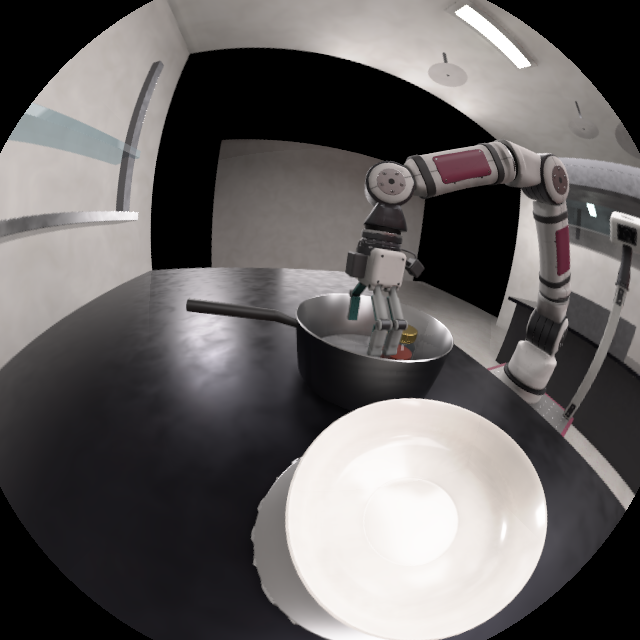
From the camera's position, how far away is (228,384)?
33.9 cm

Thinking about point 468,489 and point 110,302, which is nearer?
point 468,489

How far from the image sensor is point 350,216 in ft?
19.847

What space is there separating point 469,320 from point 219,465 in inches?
197.96

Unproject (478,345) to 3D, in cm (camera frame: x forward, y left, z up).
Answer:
(280.9, -252.1, -40.6)

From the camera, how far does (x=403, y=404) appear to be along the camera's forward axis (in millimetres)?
216

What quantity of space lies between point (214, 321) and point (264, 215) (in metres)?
5.900

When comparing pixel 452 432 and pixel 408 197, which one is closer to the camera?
pixel 452 432

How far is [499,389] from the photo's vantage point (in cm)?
36.6

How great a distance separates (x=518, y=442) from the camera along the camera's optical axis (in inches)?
8.73

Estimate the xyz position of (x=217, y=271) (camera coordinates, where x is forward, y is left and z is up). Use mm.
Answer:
(1184, 615, 291)

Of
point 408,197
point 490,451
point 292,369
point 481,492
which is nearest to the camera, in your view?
point 481,492

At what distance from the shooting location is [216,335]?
489mm

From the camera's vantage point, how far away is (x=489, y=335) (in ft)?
10.686

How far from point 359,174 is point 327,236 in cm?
227.1

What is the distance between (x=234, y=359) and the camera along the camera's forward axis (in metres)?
0.410

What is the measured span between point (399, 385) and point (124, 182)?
50.64 inches

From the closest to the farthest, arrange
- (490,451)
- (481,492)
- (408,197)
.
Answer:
(481,492)
(490,451)
(408,197)

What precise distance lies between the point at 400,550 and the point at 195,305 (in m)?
0.398

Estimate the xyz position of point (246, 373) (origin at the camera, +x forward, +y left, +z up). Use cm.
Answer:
(37.5, 13.5, -9.8)

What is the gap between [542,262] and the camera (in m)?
0.288

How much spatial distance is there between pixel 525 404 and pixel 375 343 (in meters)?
0.420

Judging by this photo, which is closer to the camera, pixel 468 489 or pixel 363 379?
pixel 468 489
